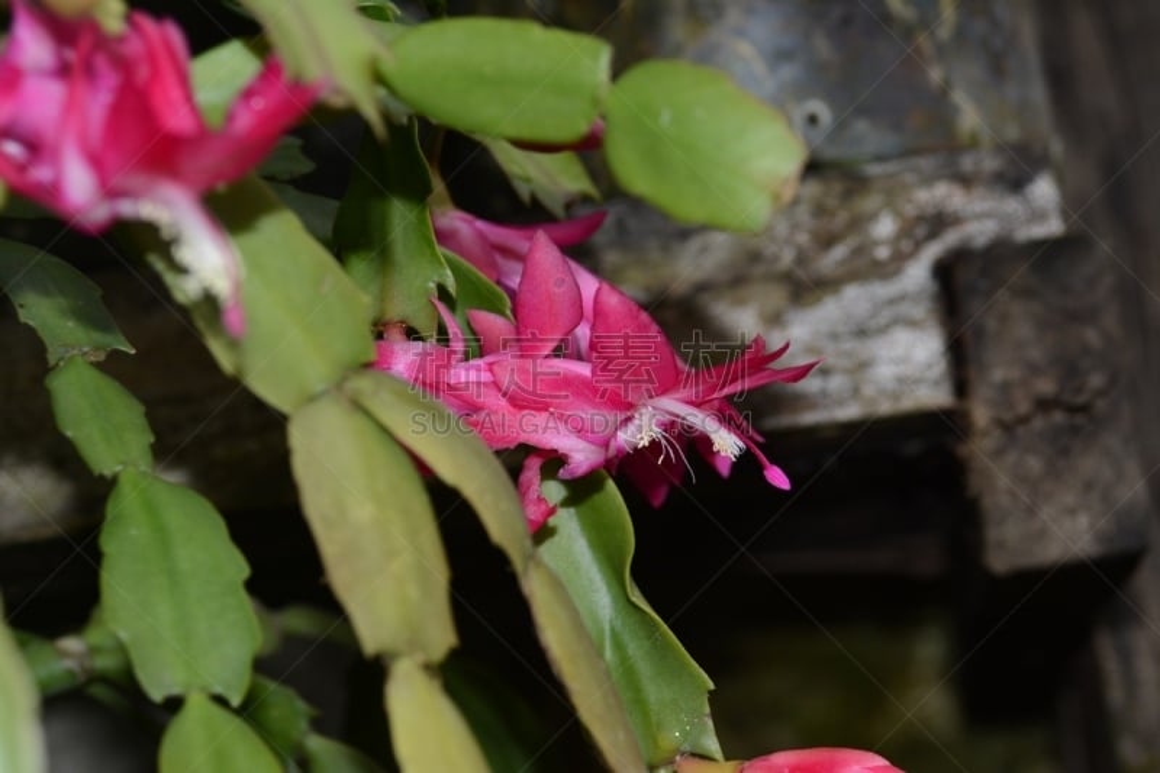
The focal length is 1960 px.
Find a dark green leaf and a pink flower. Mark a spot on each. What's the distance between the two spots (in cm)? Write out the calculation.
Dark green leaf: pixel (627, 621), depth ≈ 29.5 cm
Pink flower: pixel (589, 385), depth ≈ 29.1 cm
Difference in the image plane ≈ 3.6 cm
Depth difference = 29.5 − 29.1 = 0.4 cm
Distance = √(difference in the image plane² + depth difference²) = √(3.6² + 0.4²) = 3.6 cm
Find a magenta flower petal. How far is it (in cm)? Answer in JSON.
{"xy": [545, 299], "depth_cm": 28.7}
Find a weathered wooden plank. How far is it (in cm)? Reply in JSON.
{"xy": [1049, 405], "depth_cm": 44.4}
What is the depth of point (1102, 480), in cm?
44.8
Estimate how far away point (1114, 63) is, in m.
0.543
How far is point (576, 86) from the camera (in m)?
0.253
